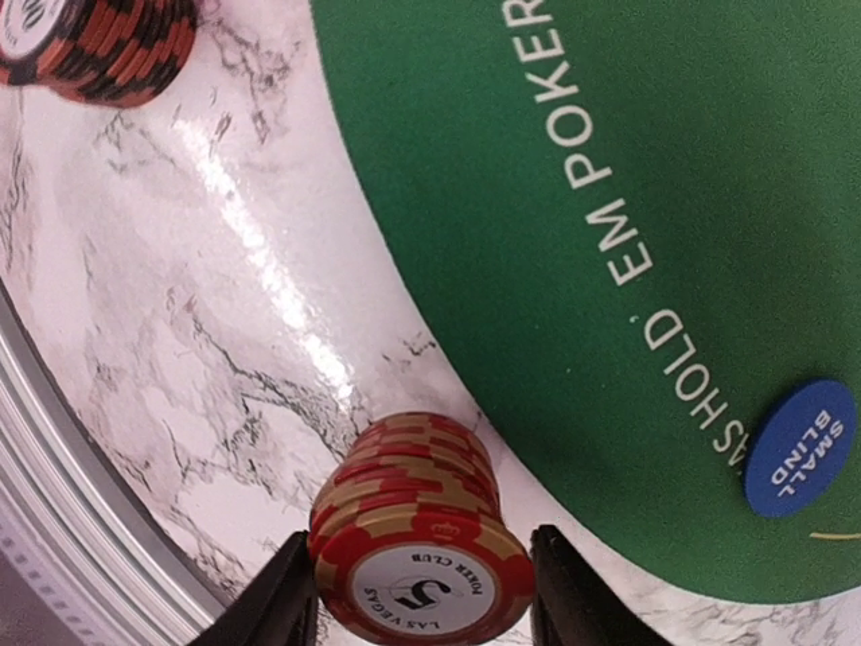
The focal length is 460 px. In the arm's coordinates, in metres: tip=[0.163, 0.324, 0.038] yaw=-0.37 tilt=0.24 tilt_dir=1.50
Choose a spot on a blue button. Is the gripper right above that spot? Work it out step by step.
Blue button: pixel (799, 454)
Spot straight below the gripper: (424, 554)
Gap right in the image ≈ 0.114 m
Gap up in the image ≈ 0.007 m
Image right, in the arm's axes = (cos(yaw), sin(yaw)) = (cos(-0.37), sin(-0.37)) = (0.932, -0.362)
Image up, in the arm's axes = (-sin(yaw), cos(yaw)) = (0.362, 0.932)
Move = gap right × image right + gap up × image up = 0.114 × (0.932, -0.362) + 0.007 × (0.362, 0.932) = (0.109, -0.035) m
Goal = tip + move = (0.163, 0.324) + (0.109, -0.035) = (0.272, 0.289) m
Distance to move = √(0.109² + (-0.035)²) = 0.114 m
Lined up (within 0.02 m)? 0.114 ≥ 0.02, so no
